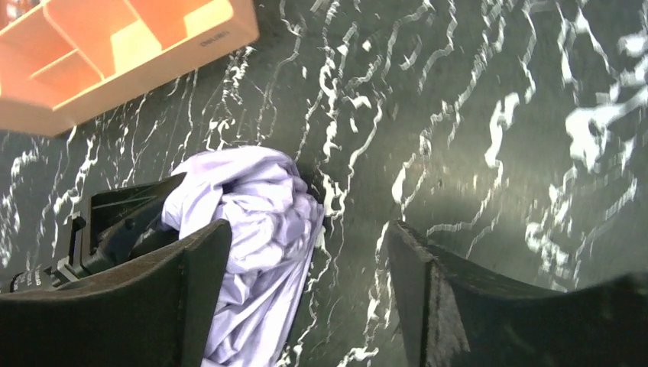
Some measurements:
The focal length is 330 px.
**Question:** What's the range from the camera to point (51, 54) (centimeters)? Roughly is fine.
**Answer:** 36 cm

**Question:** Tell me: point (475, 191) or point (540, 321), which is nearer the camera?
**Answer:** point (540, 321)

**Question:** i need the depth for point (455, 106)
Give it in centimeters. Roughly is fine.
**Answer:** 25 cm

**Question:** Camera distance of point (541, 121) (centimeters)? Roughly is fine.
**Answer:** 23 cm

